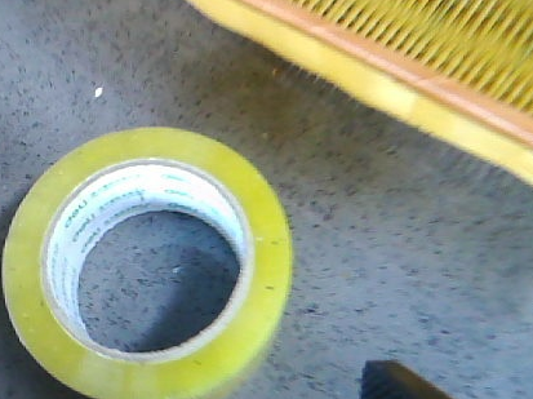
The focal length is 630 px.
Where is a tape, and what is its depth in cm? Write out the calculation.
Pixel: (123, 174)
Opposite edges: (13, 222), (281, 311)
Size in the image = sqrt((281 - 13)^2 + (311 - 222)^2) = 282 px
Actual size: about 11.3 cm
Depth = focal length * actual size / size in the image = 630 * 11.3 / 282 = 25.2 cm
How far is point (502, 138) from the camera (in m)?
0.234
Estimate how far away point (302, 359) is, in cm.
27.3
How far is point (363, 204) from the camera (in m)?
0.295
